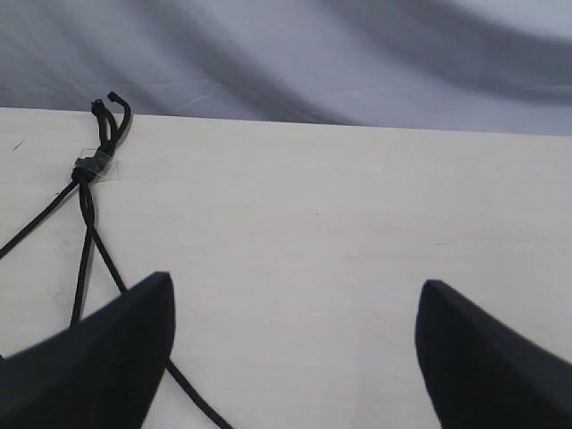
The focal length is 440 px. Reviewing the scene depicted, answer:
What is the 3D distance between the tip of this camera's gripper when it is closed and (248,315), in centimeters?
29.8

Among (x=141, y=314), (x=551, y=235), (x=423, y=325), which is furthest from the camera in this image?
(x=551, y=235)

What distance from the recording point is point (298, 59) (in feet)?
2.85

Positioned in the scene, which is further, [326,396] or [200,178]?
[200,178]

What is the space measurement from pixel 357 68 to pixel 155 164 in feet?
1.63

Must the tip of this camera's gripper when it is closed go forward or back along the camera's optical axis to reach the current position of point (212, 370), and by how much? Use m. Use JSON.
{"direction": "forward", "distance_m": 0.254}

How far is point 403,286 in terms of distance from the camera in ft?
1.39

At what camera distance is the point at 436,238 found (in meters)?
0.46

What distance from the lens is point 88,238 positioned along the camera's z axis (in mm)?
465

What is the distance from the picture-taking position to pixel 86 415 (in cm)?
7.3

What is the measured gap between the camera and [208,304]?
41.4cm

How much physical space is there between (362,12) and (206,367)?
2.174ft

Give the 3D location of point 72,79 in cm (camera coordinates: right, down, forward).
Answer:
(-47.0, -26.2, 98.3)

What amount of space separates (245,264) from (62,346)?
1.207ft

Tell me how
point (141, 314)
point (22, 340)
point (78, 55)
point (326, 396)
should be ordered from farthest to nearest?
point (78, 55) > point (22, 340) > point (326, 396) > point (141, 314)

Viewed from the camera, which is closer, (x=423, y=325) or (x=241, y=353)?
(x=423, y=325)

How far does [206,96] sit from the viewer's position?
0.96 m

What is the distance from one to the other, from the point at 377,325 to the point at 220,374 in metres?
0.14

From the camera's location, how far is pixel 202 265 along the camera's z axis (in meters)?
0.44

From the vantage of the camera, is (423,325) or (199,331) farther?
(199,331)

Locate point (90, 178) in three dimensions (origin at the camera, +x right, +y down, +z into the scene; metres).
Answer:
(-0.227, -0.022, 0.516)

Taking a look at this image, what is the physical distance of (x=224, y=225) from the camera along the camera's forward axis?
1.564ft

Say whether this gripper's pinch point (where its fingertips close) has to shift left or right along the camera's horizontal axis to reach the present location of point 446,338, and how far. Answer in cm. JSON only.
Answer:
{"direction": "right", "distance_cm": 3.5}

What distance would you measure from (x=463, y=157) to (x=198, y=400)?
1.320 feet

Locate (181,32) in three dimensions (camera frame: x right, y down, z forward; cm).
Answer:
(-20.1, -32.1, 86.2)

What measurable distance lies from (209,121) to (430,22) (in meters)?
0.45

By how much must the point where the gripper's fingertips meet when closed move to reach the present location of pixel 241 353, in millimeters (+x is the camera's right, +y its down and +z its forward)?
(-39, 101, 263)
